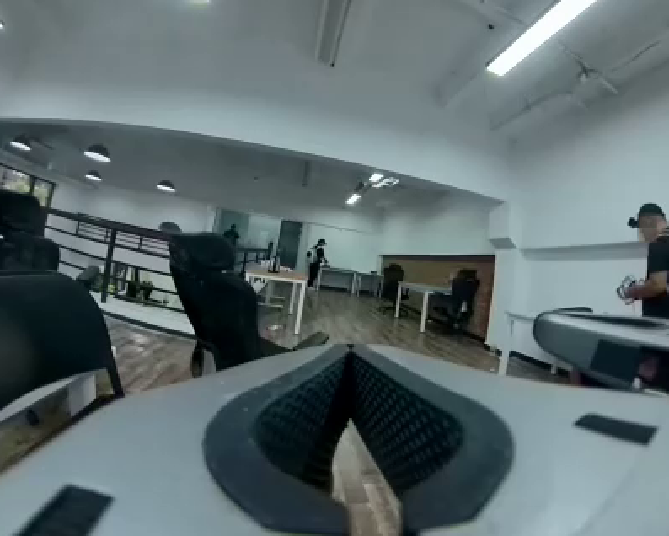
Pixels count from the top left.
Tell me how far into the scene the spot at pixel 337,125 sits, measured from the camera. Report lengths in meters.
=> 2.66
If I'm looking through this camera, how far away is the spot at pixel 477,364, in meters?
=> 2.78
How far apart, point to point, are the spot at pixel 337,125 and the spot at pixel 369,127, in meters?
=> 0.39
